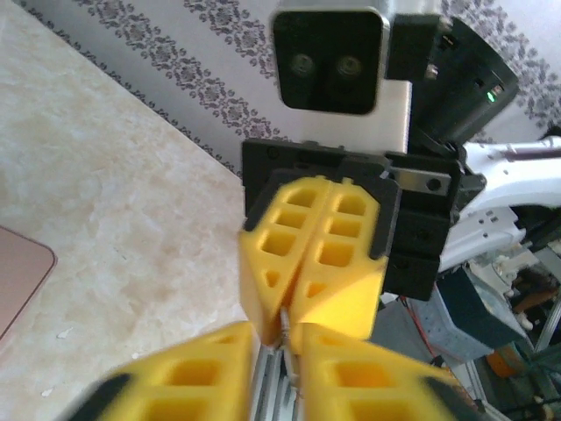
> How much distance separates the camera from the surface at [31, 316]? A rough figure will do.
321 millimeters
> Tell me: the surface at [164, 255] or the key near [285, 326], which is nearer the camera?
the key near [285, 326]
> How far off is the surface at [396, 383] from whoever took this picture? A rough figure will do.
63 millimeters
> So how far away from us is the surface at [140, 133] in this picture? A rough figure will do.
594 millimeters
